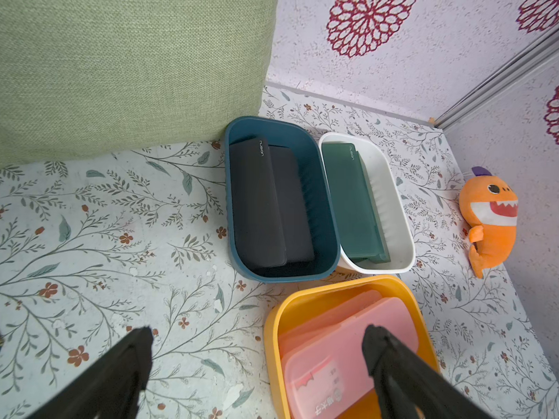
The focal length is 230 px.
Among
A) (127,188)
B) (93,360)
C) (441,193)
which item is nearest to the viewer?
(93,360)

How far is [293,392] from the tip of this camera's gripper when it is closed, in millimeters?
210

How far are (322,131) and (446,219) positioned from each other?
0.361 metres

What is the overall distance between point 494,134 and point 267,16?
78.1 centimetres

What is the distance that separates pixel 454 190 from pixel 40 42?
0.800 m

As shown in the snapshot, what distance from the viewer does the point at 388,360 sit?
0.078 m

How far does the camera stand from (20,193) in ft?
0.858

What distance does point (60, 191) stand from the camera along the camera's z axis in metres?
0.279

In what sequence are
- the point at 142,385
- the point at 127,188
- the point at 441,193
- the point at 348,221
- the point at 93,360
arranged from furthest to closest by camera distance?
the point at 441,193
the point at 348,221
the point at 127,188
the point at 93,360
the point at 142,385

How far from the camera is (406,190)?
0.564 meters

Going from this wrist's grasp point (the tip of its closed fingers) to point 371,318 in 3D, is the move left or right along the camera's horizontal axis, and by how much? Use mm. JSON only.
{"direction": "right", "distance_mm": 131}

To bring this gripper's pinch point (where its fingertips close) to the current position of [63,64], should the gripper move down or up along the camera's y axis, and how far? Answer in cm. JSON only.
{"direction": "up", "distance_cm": 16.2}

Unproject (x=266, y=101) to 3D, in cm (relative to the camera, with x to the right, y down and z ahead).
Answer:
(-2.9, -21.1, 48.5)

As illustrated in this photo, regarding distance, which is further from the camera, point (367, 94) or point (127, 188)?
point (367, 94)

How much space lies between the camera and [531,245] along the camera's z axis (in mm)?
633

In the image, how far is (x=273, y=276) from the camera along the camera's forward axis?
0.331m

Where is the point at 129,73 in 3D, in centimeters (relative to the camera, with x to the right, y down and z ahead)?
(-14.0, -11.9, 20.9)

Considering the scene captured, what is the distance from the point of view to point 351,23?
0.473 metres

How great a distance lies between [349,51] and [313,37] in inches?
3.72

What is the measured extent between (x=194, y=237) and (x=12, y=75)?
0.751ft

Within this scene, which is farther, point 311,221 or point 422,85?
point 422,85

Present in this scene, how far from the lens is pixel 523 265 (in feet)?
2.112

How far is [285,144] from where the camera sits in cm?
41.9

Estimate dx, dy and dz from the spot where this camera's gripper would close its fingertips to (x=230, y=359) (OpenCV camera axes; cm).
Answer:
(-5.7, 12.9, 20.1)

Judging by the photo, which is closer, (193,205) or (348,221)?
(193,205)

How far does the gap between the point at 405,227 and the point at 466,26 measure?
1.452 ft

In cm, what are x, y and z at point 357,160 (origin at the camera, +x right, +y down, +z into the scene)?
(13.6, -8.1, 42.2)
